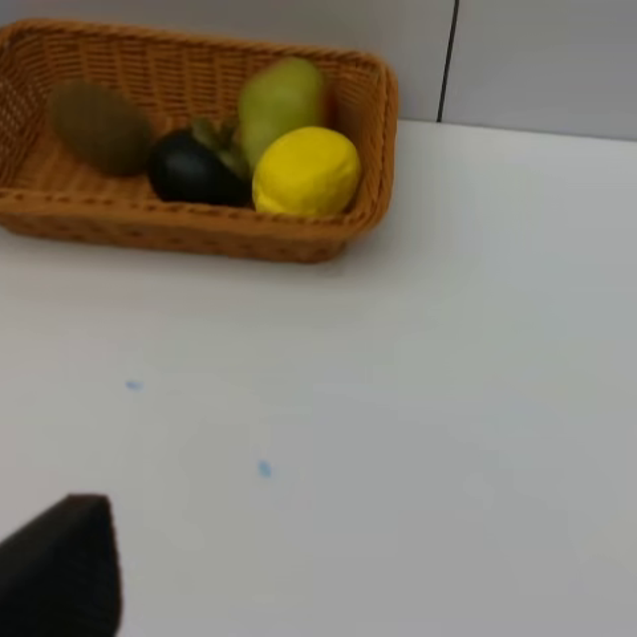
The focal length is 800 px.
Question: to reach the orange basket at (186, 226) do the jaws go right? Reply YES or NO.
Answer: NO

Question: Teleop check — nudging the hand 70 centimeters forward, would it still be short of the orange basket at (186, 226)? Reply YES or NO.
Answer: NO

